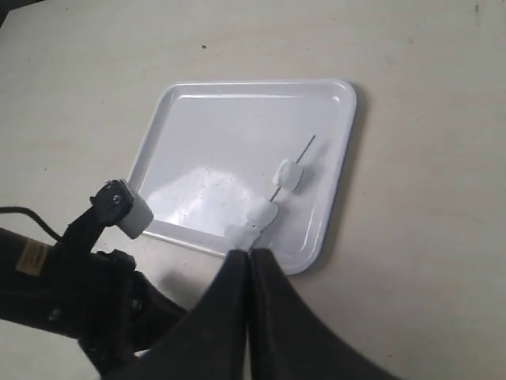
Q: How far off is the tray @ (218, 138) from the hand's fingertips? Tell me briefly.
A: About 32.4 cm.
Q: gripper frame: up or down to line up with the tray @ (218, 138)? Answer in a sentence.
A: Move the gripper down.
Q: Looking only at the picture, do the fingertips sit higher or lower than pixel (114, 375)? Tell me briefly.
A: In the picture, the fingertips appear higher than pixel (114, 375).
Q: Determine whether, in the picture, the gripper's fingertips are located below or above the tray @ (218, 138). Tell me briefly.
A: In the picture, the gripper's fingertips are below the tray @ (218, 138).
